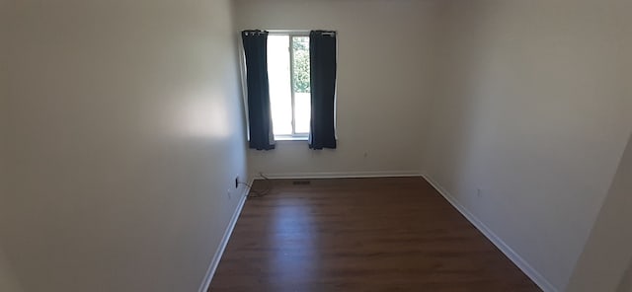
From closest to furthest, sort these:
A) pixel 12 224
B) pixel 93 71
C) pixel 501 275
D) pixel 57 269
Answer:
1. pixel 12 224
2. pixel 57 269
3. pixel 93 71
4. pixel 501 275

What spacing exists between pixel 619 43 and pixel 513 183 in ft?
4.03

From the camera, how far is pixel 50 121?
775 mm

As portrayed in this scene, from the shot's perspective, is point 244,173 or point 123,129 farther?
point 244,173

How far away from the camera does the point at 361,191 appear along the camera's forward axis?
3.67 meters

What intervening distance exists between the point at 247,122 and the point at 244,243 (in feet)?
5.71

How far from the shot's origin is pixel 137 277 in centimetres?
121

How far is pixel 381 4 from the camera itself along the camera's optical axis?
3504 millimetres

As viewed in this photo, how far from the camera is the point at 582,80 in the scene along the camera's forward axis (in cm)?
177

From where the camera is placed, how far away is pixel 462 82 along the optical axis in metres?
3.11

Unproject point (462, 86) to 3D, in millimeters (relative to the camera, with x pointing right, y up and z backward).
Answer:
(1697, 692, -3115)

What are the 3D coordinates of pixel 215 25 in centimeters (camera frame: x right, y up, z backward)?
(-93, 112, -250)

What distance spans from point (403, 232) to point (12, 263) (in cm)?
272

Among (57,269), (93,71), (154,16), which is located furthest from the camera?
(154,16)

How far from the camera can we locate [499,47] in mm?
2500

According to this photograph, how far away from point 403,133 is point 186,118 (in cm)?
316

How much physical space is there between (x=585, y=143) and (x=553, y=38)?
2.60 ft

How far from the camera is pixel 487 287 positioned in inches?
81.1

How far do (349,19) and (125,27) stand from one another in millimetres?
2927

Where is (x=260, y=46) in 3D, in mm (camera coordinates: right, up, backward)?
(-712, 1267, -3436)

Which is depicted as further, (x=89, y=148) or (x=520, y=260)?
(x=520, y=260)

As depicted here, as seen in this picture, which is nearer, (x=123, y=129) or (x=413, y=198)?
(x=123, y=129)

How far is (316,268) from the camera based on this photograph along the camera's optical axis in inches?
88.1
